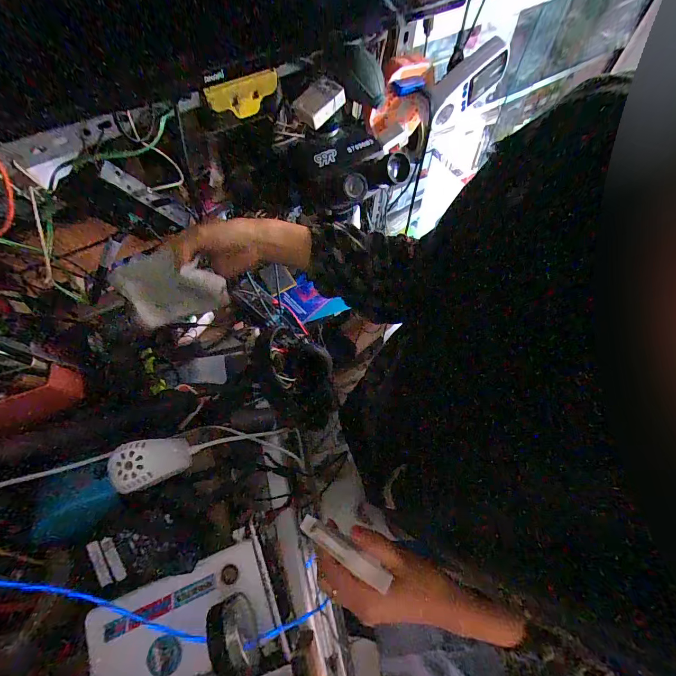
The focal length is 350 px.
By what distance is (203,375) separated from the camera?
0.62 metres

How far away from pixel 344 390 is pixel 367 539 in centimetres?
38.1

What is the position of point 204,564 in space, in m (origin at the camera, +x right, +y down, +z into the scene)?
(-0.150, 0.254, 0.396)

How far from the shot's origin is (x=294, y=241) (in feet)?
1.39

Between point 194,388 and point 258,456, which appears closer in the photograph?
point 258,456

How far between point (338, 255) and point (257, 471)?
326mm

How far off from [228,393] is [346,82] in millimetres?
498

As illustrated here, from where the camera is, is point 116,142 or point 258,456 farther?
point 258,456

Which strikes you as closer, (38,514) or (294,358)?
(38,514)

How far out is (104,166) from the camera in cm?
43.0

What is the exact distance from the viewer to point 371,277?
443mm

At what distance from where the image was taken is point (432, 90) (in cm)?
58.5

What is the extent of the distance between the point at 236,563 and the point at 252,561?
0.057 feet

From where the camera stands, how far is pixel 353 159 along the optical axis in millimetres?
522

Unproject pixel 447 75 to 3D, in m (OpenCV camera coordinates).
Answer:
(0.177, -0.425, 0.575)

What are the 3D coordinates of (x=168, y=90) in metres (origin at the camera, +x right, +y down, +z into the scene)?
(-0.200, -0.292, 0.417)

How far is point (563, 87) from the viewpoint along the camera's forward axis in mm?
1236

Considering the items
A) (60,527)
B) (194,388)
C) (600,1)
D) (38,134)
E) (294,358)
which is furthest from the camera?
(600,1)

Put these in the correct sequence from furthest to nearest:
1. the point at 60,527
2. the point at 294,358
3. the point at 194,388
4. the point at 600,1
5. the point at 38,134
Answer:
1. the point at 600,1
2. the point at 294,358
3. the point at 194,388
4. the point at 60,527
5. the point at 38,134

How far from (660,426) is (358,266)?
406mm

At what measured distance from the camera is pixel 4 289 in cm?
52.8

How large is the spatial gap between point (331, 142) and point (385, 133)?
0.555 feet

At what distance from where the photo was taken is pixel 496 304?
1.409 feet
